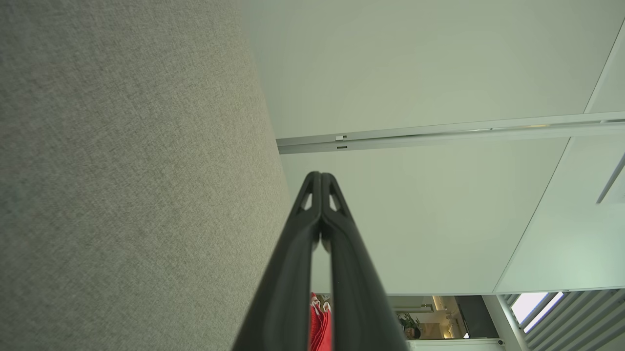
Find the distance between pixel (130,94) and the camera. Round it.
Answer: 14 cm
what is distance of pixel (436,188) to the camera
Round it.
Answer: 84 cm
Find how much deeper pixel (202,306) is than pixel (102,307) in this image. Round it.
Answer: 8 cm
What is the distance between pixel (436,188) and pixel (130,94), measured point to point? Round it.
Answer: 90 cm
